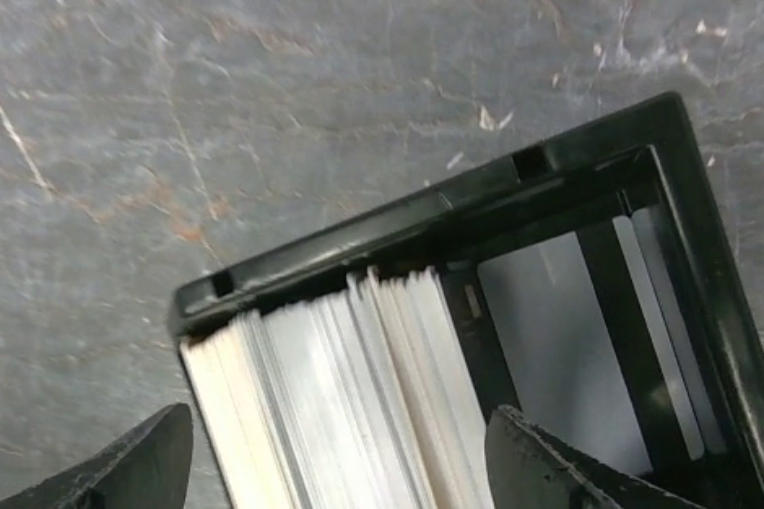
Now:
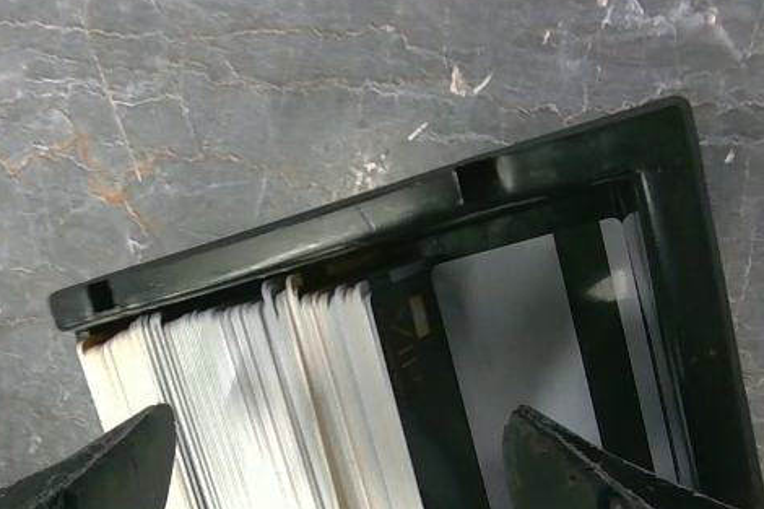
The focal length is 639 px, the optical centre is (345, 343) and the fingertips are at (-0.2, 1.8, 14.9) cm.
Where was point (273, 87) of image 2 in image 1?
[331, 133]
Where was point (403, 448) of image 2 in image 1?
[474, 401]
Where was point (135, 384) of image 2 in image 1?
[236, 373]
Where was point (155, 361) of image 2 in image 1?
[254, 350]
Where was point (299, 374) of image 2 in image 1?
[383, 347]
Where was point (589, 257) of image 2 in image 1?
[606, 250]
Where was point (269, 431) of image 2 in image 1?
[355, 402]
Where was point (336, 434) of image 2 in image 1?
[416, 397]
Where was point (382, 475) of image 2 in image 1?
[456, 426]
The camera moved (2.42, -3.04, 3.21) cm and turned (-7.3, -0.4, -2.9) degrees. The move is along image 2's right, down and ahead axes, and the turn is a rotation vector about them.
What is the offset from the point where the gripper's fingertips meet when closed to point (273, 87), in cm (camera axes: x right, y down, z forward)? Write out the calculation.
Match in image 1: (331, 133)
Lens distortion: small
With the camera's turn undone = (331, 133) rotated by (7.3, 0.4, 2.9) degrees = (348, 38)
Shift in x = 348 - 273 = 75 px
Pixels from centre = 348 - 345 = 3 px
Depth = (focal length * move right - pixels from centre * move ahead) / shift = (639 * 2.42 - 3 * 3.21) / 75 = (1546.38 - 9.63) / 75 = 1536.75 / 75 = 20.5 cm
Right of the camera = (x - centre x) * depth / focal length = (273 - 345) * 20.5 / 639 = -2.3 cm
Down from the camera = (y - centre y) * depth / focal length = (87 - 343) * 20.5 / 639 = -8.2 cm
Offset = (right, down, depth) - fingertips = (-2.3, -8.2, 20.5) - (-0.2, 1.8, 14.9) = (-2.1, -10.0, 5.6) cm
If I closed now, would that point be between the fingertips? no
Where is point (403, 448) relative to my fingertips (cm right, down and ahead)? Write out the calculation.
Match in image 1: (474, 401)
Lens distortion: small
With the camera's turn undone = (474, 401) rotated by (7.3, 0.4, 2.9) degrees = (477, 326)
Shift in y = 326 - 448 = -122 px
Pixels from centre = 326 - 343 = -17 px
Depth = (focal length * move down - pixels from centre * move ahead) / shift = (639 * (-3.04) - (-17) * 3.21) / (-122) = (-1942.56 - (-54.57)) / (-122) = -1887.99 / (-122) = 15.5 cm
Right of the camera = (x - centre x) * depth / focal length = (403 - 345) * 15.5 / 639 = 1.4 cm
Down from the camera = (y - centre y) * depth / focal length = (448 - 343) * 15.5 / 639 = 2.5 cm
Offset = (right, down, depth) - fingertips = (1.4, 2.5, 15.5) - (-0.2, 1.8, 14.9) = (1.6, 0.7, 0.6) cm
If I closed now, would that point be between the fingertips? yes
